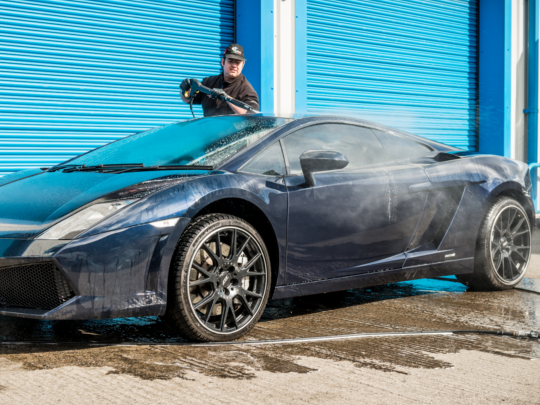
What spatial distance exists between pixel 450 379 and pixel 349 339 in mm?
723

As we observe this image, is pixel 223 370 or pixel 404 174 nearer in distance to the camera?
pixel 223 370

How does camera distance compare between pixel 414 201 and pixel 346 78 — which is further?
pixel 346 78

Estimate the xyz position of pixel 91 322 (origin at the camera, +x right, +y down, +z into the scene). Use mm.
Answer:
(-1008, 677, 3618)

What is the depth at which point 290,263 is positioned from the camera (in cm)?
344

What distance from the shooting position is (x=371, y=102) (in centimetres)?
1008

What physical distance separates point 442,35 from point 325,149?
27.1 ft

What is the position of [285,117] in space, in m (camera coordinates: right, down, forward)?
(0.09, -0.51, 3.89)

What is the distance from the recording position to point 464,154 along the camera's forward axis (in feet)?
15.3

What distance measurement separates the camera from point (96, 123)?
726 centimetres

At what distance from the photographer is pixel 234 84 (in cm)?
565

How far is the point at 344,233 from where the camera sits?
3674 mm

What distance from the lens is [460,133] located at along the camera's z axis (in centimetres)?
1144

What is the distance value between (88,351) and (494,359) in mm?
1856

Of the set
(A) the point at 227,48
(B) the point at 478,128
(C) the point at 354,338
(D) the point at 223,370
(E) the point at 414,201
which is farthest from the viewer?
(B) the point at 478,128

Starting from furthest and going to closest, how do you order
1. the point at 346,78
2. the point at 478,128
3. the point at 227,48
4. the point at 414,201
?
the point at 478,128 → the point at 346,78 → the point at 227,48 → the point at 414,201

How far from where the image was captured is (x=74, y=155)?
23.2ft

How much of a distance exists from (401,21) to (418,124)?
1669 mm

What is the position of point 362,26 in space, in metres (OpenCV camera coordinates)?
(1.37, -2.63, 9.85)

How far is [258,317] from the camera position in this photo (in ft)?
10.9

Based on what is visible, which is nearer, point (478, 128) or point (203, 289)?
point (203, 289)

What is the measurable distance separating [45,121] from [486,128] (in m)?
7.79

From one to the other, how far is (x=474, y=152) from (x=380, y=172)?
119 centimetres
